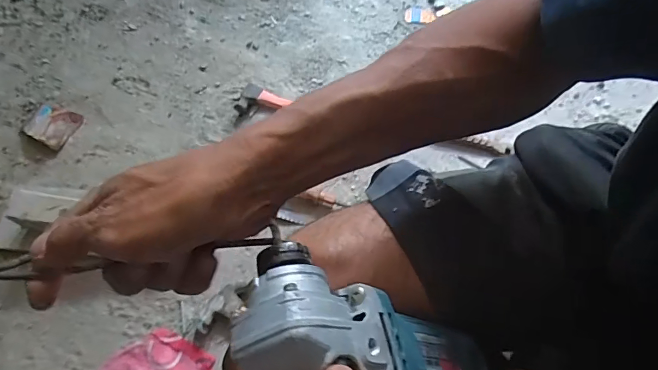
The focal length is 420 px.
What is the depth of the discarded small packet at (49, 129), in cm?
74.8
